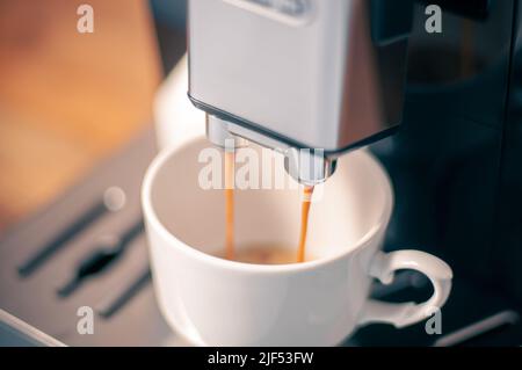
What distance is there between the cup handle @ column 407, row 309 and the machine nozzle @ column 309, row 166 (centimetres)? Return JSON. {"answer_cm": 9.2}
What distance is there between the cup rim @ column 256, row 267 and the white ceramic cup @ column 276, row 288 (centimetres)? Return JSON. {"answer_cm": 1.1}
What distance is there between the surface at column 368, row 196 and the surface at column 407, row 222 (centimetres)? Return JSON. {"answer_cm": 2.9}
What distance is there between the surface at column 456, row 311 and the surface at column 401, row 161 (centimetres)? Return JSON. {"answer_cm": 6.2}
